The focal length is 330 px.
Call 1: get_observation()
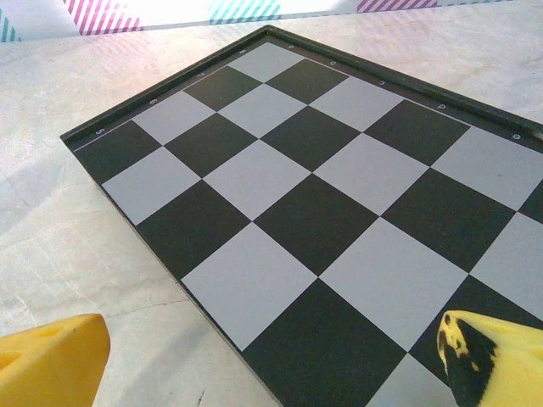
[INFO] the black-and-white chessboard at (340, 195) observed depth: 6.1 inches
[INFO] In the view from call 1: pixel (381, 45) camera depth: 12.4 inches
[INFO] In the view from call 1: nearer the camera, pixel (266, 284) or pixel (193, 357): pixel (266, 284)
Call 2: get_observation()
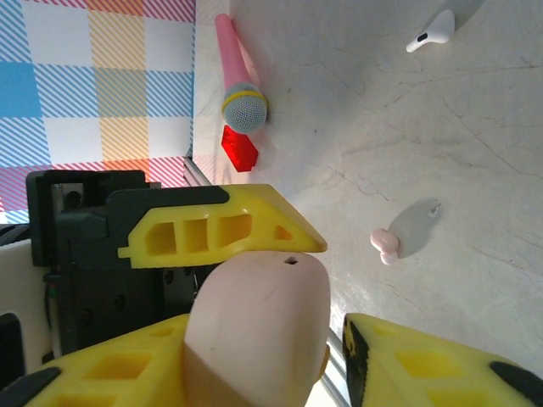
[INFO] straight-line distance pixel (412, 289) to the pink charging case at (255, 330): 7.6 inches
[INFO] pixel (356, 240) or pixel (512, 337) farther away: pixel (356, 240)
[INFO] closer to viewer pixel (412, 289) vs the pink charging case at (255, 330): the pink charging case at (255, 330)
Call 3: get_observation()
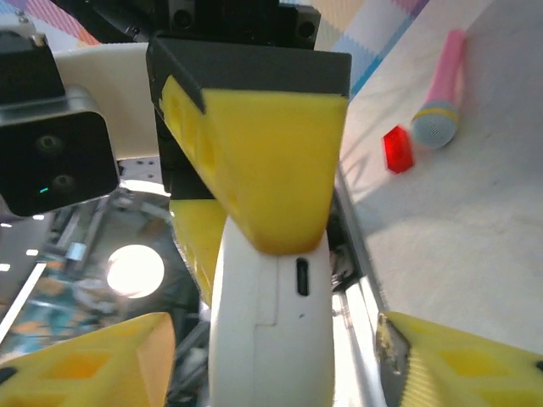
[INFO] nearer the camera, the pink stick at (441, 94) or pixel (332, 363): pixel (332, 363)
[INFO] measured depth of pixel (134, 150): 5.9 inches
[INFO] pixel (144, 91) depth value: 5.4 inches
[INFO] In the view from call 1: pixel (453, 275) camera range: 4.9 inches
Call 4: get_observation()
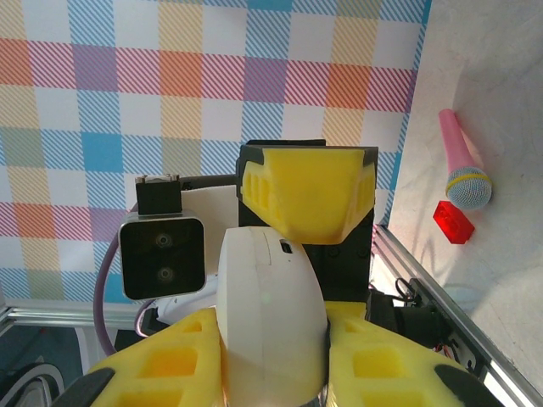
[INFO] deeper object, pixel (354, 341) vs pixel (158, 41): pixel (158, 41)
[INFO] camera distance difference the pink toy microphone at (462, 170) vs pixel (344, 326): 13.4 inches
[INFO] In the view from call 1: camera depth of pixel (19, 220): 8.8 inches
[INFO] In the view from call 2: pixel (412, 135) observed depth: 8.7 inches
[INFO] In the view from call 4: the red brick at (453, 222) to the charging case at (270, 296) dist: 18.3 inches
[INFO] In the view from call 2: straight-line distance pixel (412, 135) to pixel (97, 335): 8.3 inches
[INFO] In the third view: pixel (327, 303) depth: 2.7 inches
